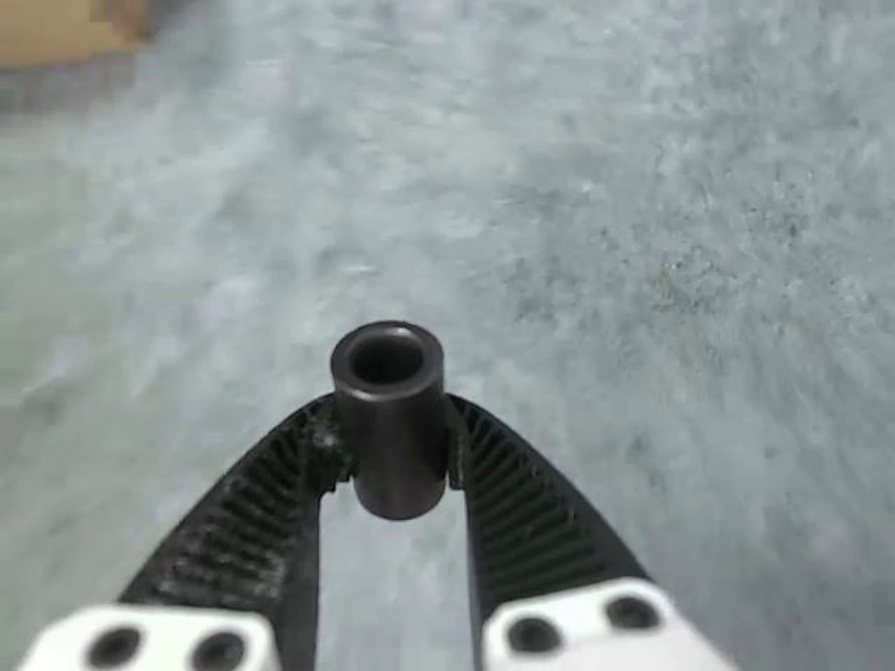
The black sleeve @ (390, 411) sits 10.4cm from the camera.
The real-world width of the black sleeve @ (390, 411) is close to 1.9cm.
